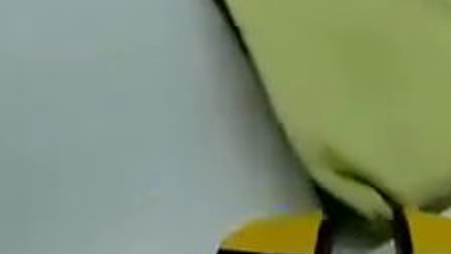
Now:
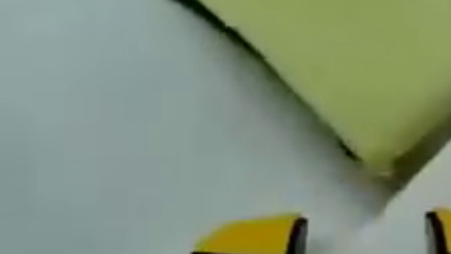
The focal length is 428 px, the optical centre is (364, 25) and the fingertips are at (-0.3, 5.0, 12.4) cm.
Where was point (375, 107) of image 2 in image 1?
[361, 162]
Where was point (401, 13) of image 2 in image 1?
[416, 77]
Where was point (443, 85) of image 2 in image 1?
[432, 168]
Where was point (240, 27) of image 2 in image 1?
[245, 27]
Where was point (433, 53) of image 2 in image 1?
[434, 130]
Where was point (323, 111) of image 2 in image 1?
[299, 146]
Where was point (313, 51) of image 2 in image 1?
[314, 82]
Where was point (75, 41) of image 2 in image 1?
out of view
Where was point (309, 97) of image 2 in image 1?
[289, 127]
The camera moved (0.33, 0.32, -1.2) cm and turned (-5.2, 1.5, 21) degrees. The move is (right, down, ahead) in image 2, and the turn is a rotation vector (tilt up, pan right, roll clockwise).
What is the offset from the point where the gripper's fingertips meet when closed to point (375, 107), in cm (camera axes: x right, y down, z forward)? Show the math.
In image 1: (361, 162)
Lens distortion: too large to triangulate
Depth ~ 15.8 cm
Right of the camera = (x - centre x) * depth / focal length = (375 - 364) * 15.8 / 428 = 0.4 cm
Down from the camera = (y - centre y) * depth / focal length = (107 - 25) * 15.8 / 428 = 3.0 cm
From the fingertips = (right, down, depth) - fingertips = (0.4, 3.0, 15.8) - (-0.3, 5.0, 12.4) = (0.7, -2.0, 3.4) cm
Between the fingers? no
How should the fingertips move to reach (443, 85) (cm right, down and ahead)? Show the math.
In image 1: (432, 168)
Lens distortion: too large to triangulate
Depth ~ 16.7 cm
Right of the camera = (x - centre x) * depth / focal length = (443 - 364) * 16.7 / 428 = 3.1 cm
Down from the camera = (y - centre y) * depth / focal length = (85 - 25) * 16.7 / 428 = 2.3 cm
From the fingertips = (right, down, depth) - fingertips = (3.1, 2.3, 16.7) - (-0.3, 5.0, 12.4) = (3.4, -2.7, 4.3) cm
Between the fingers? no
